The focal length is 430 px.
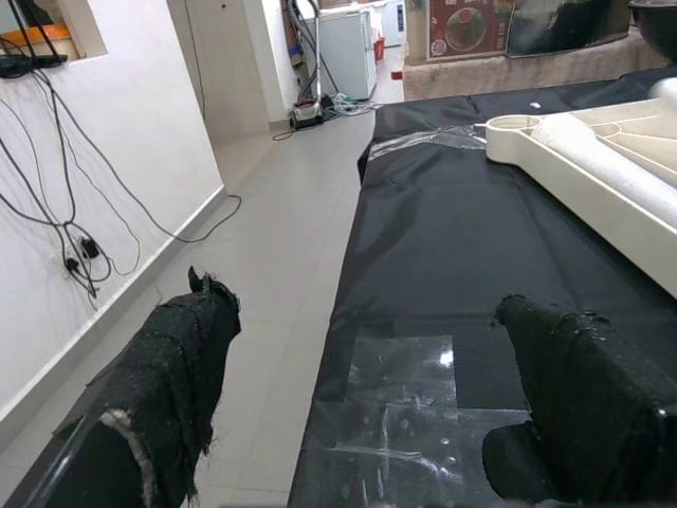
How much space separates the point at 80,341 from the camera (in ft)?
4.285

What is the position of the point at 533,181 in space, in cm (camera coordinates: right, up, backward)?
(18.0, 6.8, -40.3)

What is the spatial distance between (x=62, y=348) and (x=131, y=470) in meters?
1.459

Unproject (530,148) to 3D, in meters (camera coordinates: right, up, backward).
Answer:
(0.180, 0.100, -0.408)

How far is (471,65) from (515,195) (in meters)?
0.687

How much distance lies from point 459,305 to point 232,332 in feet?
0.661

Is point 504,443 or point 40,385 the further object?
point 40,385

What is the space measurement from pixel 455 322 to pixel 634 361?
19.8 centimetres

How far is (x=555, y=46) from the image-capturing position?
2.985 ft

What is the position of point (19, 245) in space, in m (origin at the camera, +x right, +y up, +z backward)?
(-0.854, 0.024, -1.132)

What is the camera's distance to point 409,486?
18.1 centimetres

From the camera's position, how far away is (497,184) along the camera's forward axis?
409 mm

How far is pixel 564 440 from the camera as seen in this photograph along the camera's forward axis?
0.252 feet

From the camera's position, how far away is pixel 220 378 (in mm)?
90

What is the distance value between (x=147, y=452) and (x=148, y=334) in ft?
0.064

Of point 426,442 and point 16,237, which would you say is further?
point 16,237

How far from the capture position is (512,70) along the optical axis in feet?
3.070

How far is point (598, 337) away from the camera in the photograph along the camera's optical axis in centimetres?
7.3

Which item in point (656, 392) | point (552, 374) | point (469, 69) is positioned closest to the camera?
point (656, 392)

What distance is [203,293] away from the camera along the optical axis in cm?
9.2

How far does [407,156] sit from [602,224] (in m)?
0.245

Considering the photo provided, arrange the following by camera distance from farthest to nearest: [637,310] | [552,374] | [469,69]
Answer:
[469,69], [637,310], [552,374]

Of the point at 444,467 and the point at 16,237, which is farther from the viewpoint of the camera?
the point at 16,237
